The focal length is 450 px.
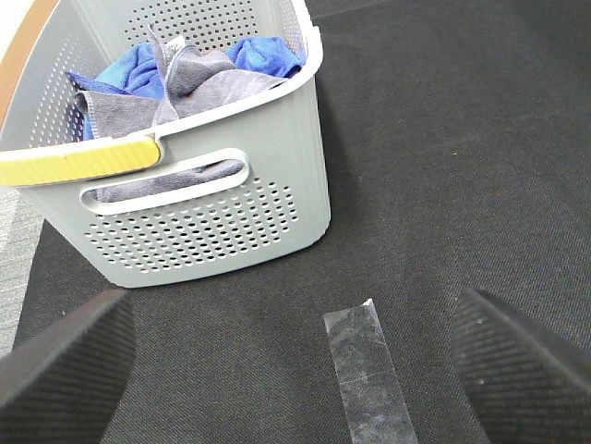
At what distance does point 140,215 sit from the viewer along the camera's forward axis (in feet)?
1.137

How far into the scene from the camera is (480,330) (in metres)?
0.107

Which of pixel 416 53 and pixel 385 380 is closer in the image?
pixel 385 380

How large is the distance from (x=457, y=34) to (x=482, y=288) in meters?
0.391

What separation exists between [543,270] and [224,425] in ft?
0.941

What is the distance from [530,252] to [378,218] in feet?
0.442

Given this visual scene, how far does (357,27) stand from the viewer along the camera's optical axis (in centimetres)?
68.3

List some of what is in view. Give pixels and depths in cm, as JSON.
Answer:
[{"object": "bright blue cloth", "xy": [139, 65], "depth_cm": 55.8}, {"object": "yellow handle", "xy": [84, 162], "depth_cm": 29.1}, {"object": "grey perforated basket", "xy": [232, 232], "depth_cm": 38.4}, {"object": "grey-lavender towel", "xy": [199, 82], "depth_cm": 45.9}]

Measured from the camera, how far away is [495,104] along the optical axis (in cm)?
52.6

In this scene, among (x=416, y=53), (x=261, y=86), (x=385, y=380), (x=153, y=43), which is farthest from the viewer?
(x=416, y=53)

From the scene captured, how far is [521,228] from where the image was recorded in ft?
1.363

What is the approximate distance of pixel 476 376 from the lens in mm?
110

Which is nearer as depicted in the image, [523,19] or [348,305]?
[348,305]

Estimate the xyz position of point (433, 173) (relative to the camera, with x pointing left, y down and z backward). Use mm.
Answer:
(-145, -29, -474)

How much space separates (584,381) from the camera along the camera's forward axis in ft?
0.251

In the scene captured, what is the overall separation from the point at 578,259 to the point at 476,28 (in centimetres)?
37.5

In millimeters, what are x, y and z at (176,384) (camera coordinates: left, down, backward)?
(96, 149, -375)

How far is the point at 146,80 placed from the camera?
1.784 ft
